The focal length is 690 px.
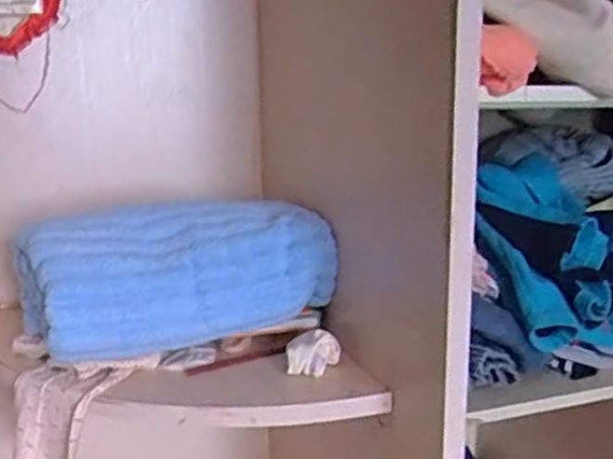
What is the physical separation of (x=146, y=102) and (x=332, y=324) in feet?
1.45

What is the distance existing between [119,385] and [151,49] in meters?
0.51

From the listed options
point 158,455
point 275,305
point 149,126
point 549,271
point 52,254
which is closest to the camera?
point 52,254

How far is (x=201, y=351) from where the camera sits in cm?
85.6

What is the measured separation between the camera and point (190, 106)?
3.501ft

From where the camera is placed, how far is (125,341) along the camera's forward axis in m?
0.75

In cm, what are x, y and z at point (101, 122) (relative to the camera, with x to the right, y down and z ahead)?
(-31.5, -16.4, 104.1)

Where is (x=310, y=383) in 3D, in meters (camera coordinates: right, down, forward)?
(0.005, 0.182, 0.811)

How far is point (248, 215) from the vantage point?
36.17 inches

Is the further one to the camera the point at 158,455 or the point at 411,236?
the point at 158,455

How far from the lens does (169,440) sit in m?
1.21

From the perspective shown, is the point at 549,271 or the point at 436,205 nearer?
the point at 436,205

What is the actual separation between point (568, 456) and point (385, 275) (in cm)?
67.5

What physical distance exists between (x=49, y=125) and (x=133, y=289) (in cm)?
36.7

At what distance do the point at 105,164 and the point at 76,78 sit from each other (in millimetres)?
135

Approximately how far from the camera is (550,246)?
96.6 cm

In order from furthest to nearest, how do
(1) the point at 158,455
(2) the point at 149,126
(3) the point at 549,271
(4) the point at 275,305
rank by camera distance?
1. (1) the point at 158,455
2. (2) the point at 149,126
3. (3) the point at 549,271
4. (4) the point at 275,305

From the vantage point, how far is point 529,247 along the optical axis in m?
0.98

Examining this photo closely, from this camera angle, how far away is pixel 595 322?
2.948 feet

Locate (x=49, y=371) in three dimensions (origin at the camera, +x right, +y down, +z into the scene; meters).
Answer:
(-0.311, 0.173, 0.820)

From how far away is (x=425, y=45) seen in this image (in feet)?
2.59

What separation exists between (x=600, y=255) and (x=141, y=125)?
0.69 meters

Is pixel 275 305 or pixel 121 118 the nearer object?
pixel 275 305
